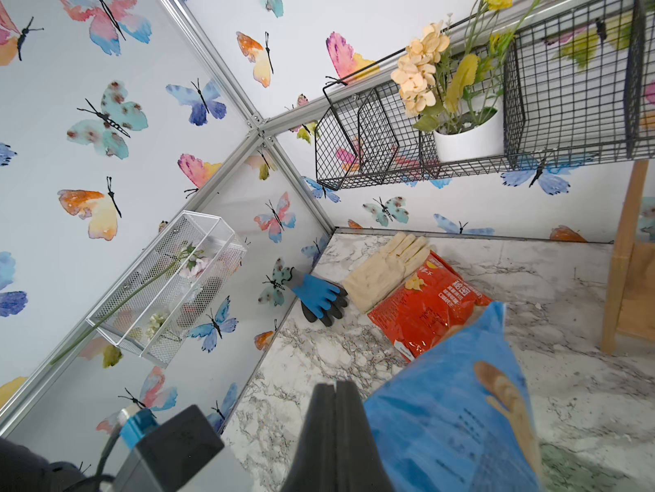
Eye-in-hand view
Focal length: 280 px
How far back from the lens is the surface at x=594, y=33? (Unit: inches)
13.6
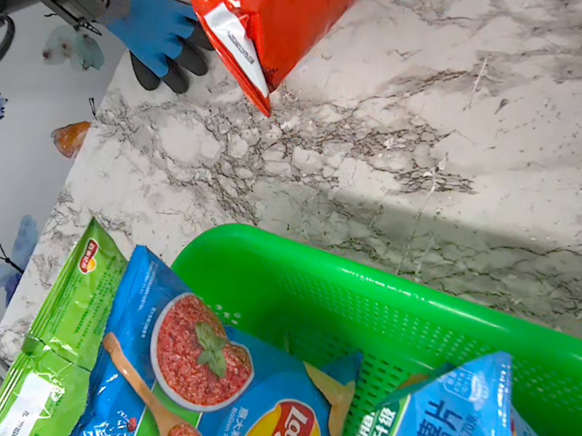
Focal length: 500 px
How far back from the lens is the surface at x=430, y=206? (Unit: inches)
16.8
